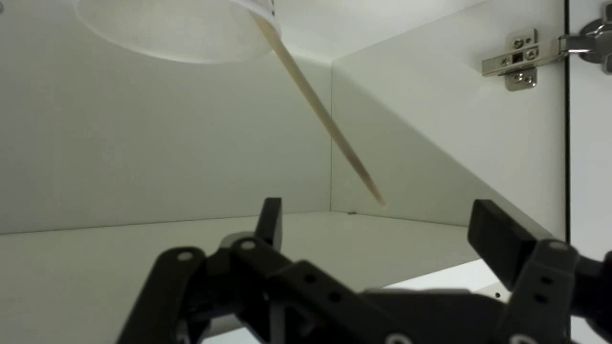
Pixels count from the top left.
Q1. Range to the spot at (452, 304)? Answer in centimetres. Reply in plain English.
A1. It's about 9.1 cm away.

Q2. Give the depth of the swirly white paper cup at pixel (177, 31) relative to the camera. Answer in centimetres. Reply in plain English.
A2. About 19.2 cm from the camera.

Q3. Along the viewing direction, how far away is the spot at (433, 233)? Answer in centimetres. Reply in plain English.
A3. The depth is 32.6 cm.

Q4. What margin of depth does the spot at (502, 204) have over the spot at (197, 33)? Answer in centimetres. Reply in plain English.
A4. I'd say 14.5 cm.

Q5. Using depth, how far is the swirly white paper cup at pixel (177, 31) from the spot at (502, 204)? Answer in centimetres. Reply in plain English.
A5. Close to 32.0 cm.

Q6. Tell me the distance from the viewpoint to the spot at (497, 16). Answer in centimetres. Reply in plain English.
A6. It's about 34.7 cm away.

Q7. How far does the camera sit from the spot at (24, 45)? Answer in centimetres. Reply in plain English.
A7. 31.6 cm or so.

